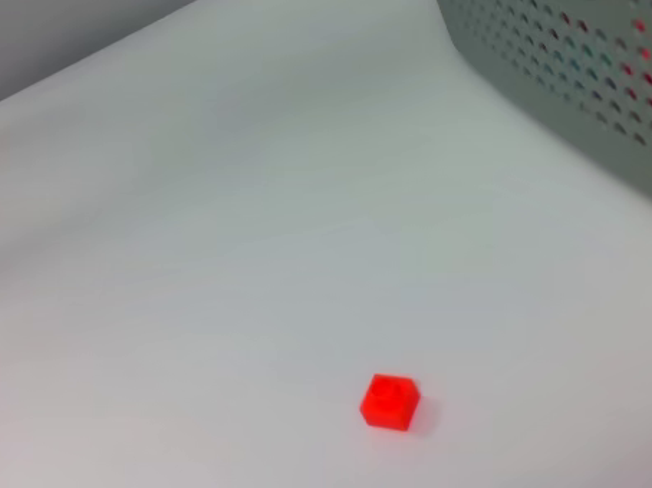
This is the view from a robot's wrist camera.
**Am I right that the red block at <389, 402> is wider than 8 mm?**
Yes

